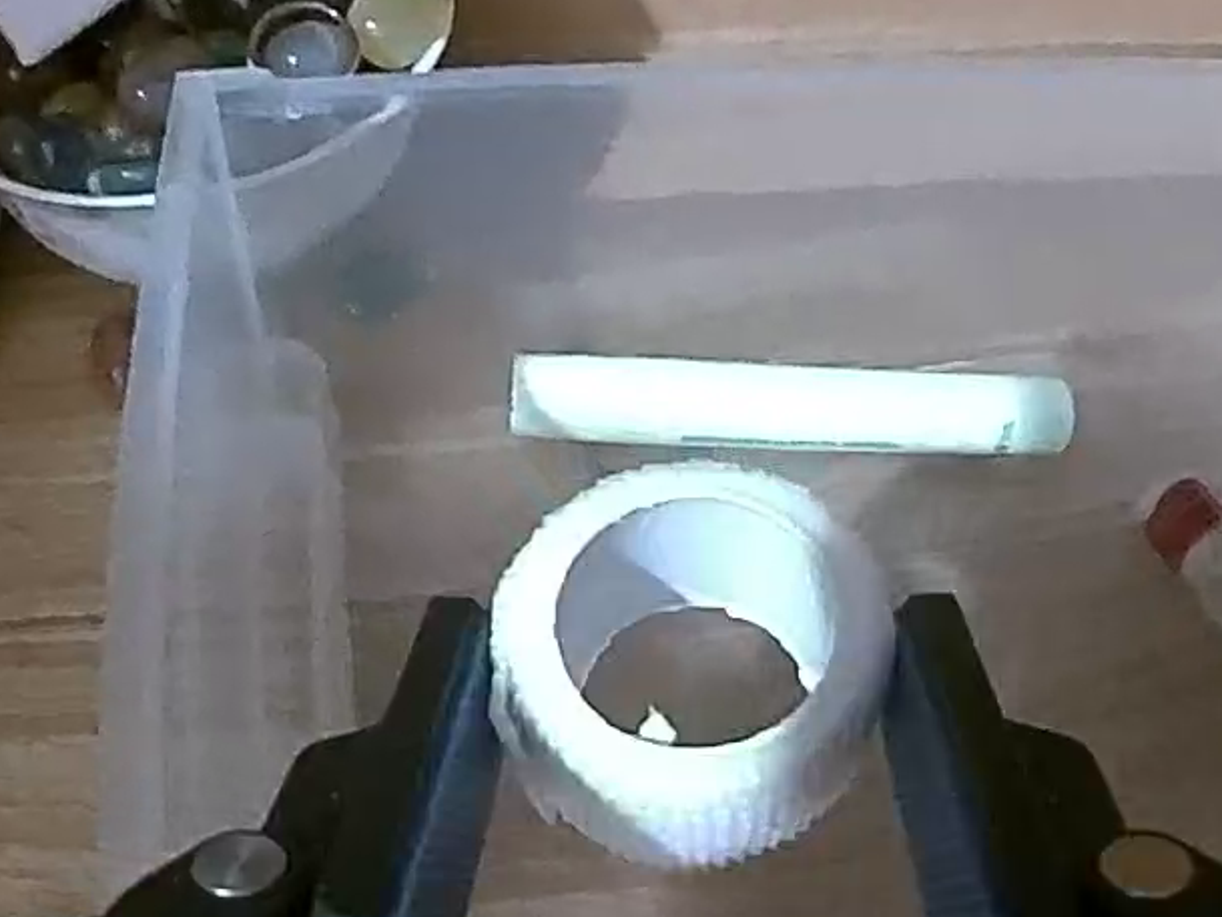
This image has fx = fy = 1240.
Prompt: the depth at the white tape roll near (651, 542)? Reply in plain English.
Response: Maybe 0.123 m.

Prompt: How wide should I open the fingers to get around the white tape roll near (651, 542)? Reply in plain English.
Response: Something like 0.036 m.

